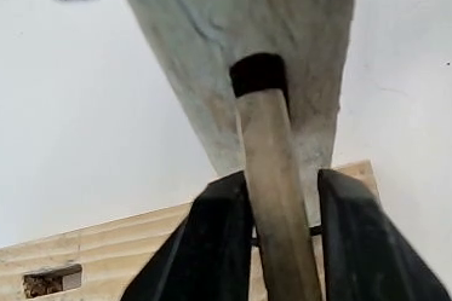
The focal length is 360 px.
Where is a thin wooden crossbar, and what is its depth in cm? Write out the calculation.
Position in the image: (280, 238)
Opposite edges: (261, 254), (311, 245)
Apparent span = √((311 − 261)² + (254 − 245)²) = 51 px
Real span ≈ 1.1 cm
Depth = focal length × real span / apparent span = 360 × 1.1 / 51 = 7.8 cm
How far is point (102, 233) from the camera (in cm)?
19.0
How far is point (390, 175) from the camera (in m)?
0.201
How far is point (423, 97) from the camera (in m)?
0.206
